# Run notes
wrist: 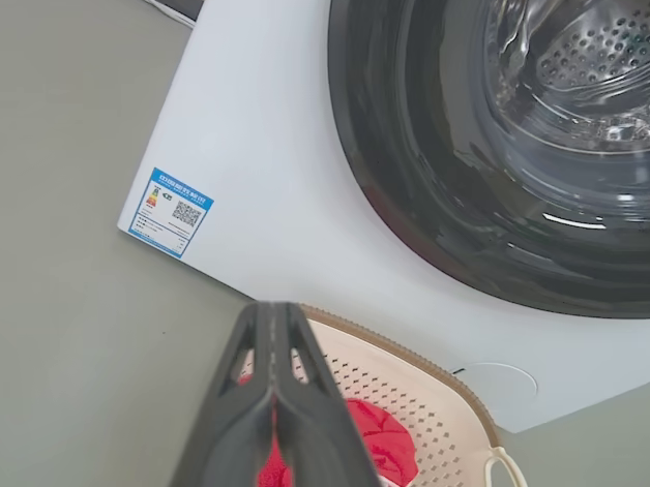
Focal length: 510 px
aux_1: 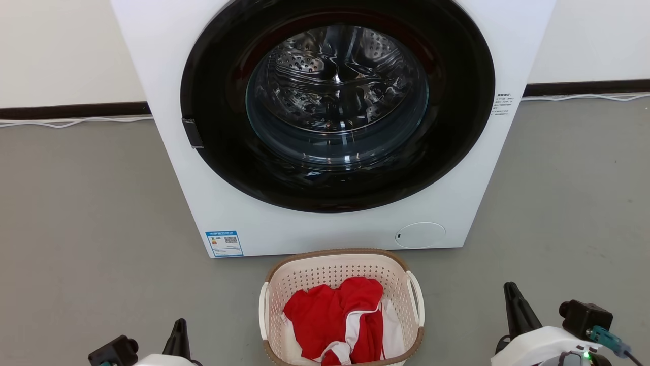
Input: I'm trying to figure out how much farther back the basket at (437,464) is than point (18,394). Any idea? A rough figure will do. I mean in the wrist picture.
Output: approx. 5in
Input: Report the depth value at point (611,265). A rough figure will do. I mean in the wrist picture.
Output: approx. 18in
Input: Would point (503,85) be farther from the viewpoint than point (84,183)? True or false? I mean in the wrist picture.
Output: false
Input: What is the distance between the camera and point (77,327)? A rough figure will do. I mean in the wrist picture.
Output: approx. 19in
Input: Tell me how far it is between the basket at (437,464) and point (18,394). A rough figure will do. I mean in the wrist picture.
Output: approx. 16in
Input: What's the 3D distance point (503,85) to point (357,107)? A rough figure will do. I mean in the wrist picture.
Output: approx. 5in
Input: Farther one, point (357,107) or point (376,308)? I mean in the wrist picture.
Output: point (376,308)
